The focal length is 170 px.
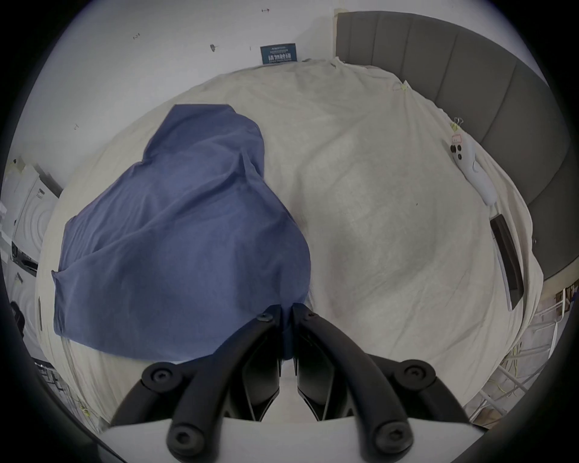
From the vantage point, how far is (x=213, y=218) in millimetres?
166

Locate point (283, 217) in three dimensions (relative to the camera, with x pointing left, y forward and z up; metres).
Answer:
(0.005, 0.158, 0.013)

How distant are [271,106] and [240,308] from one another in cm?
32.4

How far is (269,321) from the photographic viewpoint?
8.2cm

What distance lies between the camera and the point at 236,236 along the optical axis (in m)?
0.153

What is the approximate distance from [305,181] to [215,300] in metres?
0.150

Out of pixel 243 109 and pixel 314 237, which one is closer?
pixel 314 237

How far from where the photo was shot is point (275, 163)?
195 millimetres

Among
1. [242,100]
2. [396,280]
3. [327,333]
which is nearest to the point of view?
[327,333]

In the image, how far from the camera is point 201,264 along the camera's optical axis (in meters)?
0.148

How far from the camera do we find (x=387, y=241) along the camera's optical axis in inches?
5.77

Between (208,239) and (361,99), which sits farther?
(361,99)

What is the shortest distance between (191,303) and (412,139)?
0.366m

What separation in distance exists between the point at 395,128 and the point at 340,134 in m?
0.109

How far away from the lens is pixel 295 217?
6.48 inches

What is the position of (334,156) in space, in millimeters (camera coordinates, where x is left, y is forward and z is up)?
(-54, 192, 92)

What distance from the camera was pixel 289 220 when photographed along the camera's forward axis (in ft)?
0.518

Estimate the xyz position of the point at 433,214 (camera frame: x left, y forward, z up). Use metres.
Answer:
(-0.166, 0.152, 0.020)

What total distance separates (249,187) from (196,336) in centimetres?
15.9

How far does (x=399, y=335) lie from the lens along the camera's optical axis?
11.2cm

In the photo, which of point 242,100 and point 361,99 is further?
point 242,100

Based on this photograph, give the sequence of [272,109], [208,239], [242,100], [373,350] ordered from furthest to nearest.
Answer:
[242,100] → [272,109] → [208,239] → [373,350]
